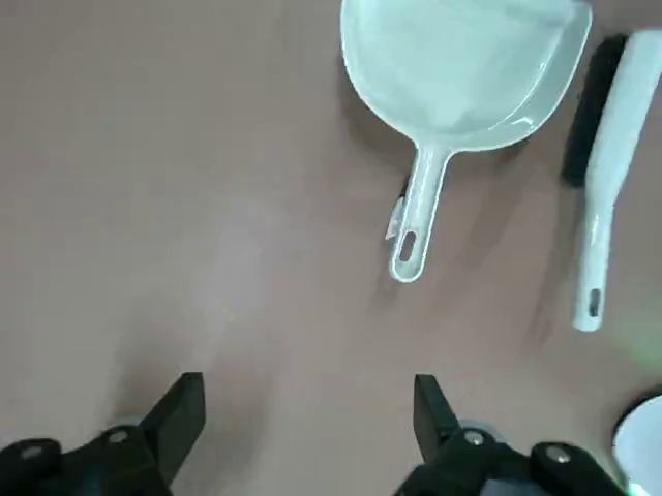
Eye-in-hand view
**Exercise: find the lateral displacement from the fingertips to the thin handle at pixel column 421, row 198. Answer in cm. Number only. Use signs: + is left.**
-8.6

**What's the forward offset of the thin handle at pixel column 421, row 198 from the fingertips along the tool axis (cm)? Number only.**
22.6

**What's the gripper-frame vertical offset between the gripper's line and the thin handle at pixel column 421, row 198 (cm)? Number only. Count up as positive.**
+7.3

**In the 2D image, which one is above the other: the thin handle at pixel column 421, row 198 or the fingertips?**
the thin handle at pixel column 421, row 198

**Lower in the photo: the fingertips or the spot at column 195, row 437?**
the spot at column 195, row 437

